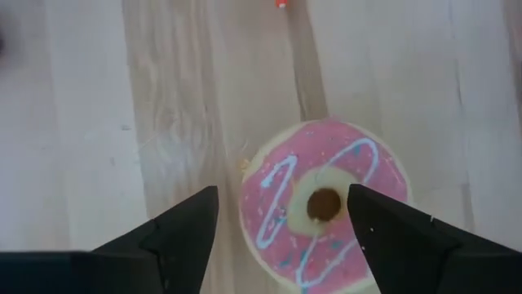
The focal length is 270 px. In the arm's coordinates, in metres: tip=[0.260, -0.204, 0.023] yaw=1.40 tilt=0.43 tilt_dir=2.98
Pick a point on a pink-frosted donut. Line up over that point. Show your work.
Pink-frosted donut: pixel (325, 207)
Spot straight below the gripper: (285, 194)
Gap right in the picture ≈ 0.018 m
Gap up in the picture ≈ -0.007 m
Picture right, in the arm's axes = (cos(yaw), sin(yaw)) = (cos(1.40), sin(1.40)) = (0.170, 0.985)
Picture up, in the arm's axes = (-sin(yaw), cos(yaw)) = (-0.985, 0.170)
Move = gap right · picture right + gap up · picture up = 0.018 · (0.170, 0.985) + (-0.007) · (-0.985, 0.170) = (0.010, 0.017) m
Target = tip + move = (0.260, -0.204) + (0.010, 0.017) = (0.270, -0.187) m
Length of the move = √(0.010² + 0.017²) = 0.01972 m
Lined up already (within 0.02 m)? 0.01972 < 0.02, so yes
